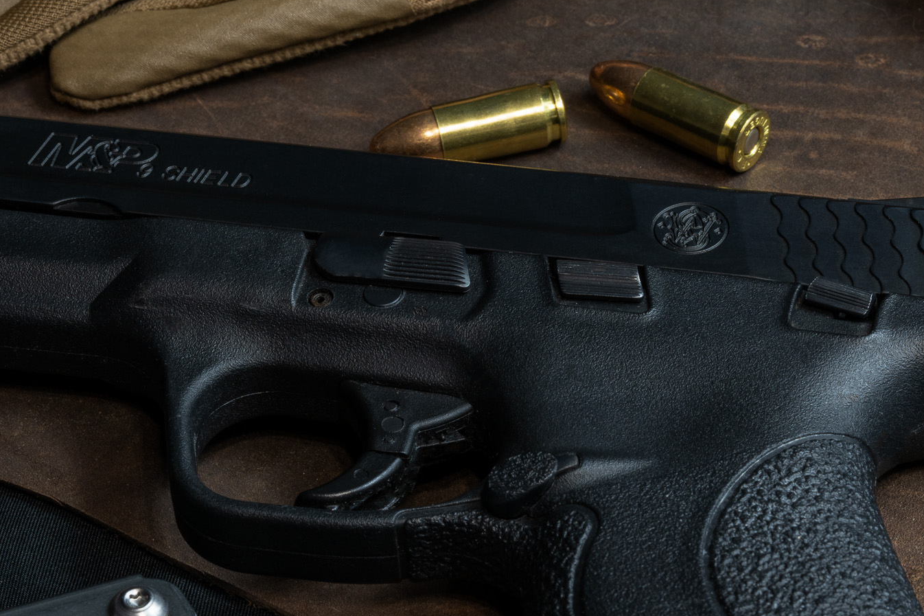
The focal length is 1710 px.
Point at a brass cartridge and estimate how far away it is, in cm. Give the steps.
Location: (480, 125)
Opposite edges: (368, 146), (563, 111)
Apparent size = sqrt((563 - 368)^2 + (146 - 111)^2) = 198 px
Actual size ≈ 3.0 cm
Depth = focal length * actual size / apparent size = 1710 * 3.0 / 198 = 25.9 cm
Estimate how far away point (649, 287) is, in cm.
21.6
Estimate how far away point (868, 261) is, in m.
0.218
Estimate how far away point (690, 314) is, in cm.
21.4
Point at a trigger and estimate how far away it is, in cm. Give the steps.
Location: (392, 444)
Opposite edges: (310, 507), (449, 395)
Apparent size = sqrt((449 - 310)^2 + (507 - 395)^2) = 179 px
Actual size ≈ 2.2 cm
Depth = focal length * actual size / apparent size = 1710 * 2.2 / 179 = 21.0 cm
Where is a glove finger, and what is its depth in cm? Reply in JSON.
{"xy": [223, 33], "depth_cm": 26.7}
